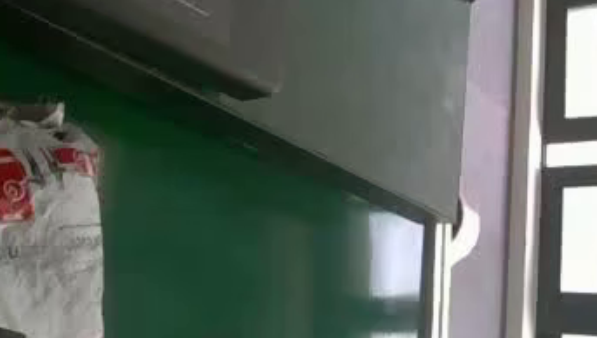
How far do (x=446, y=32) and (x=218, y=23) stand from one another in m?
0.30

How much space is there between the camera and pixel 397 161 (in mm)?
515

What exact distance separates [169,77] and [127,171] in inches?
2.29

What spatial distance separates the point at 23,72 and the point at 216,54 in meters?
0.08

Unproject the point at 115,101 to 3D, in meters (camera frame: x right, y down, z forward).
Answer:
(-0.087, -0.032, 0.365)

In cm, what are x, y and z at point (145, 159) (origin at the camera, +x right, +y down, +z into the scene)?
(-7.7, -0.4, 38.1)

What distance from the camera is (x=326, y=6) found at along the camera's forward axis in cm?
44.8

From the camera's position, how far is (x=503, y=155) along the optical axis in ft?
7.25

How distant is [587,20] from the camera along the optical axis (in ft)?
8.18

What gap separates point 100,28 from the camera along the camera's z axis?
0.979 ft

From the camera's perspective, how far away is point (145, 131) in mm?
381

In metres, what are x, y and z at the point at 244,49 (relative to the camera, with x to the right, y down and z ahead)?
(-0.024, -0.054, 0.344)

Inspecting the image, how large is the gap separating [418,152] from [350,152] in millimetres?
94

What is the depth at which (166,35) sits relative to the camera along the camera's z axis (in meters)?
0.31

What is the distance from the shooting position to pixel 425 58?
0.56m

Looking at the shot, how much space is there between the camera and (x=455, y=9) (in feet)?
1.97
